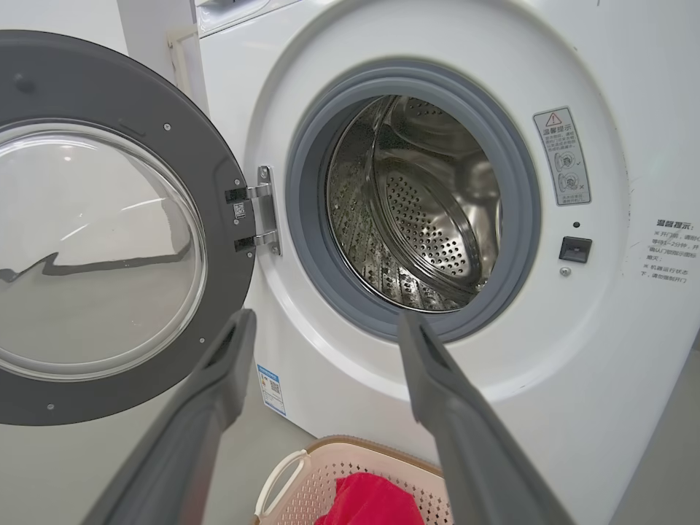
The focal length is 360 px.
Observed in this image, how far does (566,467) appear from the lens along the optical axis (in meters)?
0.394

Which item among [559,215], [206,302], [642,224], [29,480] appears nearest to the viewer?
[642,224]

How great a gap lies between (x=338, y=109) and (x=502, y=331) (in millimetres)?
318

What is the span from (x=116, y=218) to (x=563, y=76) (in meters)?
0.465

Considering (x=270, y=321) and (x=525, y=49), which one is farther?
(x=270, y=321)

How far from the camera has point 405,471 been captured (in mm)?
504

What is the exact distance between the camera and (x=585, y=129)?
0.304 meters

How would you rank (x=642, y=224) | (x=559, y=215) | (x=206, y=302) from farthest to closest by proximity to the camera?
1. (x=206, y=302)
2. (x=559, y=215)
3. (x=642, y=224)

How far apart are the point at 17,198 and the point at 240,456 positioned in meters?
0.575

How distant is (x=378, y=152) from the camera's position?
2.465ft

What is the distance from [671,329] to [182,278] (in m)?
0.515

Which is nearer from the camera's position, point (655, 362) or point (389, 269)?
point (655, 362)

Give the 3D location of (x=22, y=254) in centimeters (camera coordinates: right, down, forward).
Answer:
(-35.1, -0.9, 33.7)

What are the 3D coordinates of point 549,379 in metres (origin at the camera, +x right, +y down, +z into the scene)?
(0.198, 0.117, 0.375)

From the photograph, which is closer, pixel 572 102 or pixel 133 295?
pixel 572 102

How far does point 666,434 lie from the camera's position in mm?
688

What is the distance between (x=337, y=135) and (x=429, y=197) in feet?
1.040

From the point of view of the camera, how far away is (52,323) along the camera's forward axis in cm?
36.6

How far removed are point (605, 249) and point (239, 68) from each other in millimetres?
475

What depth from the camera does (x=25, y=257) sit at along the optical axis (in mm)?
340

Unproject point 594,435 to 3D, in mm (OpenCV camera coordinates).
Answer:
(238, 170, 365)

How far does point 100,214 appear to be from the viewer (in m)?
0.377

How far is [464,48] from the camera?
12.95 inches
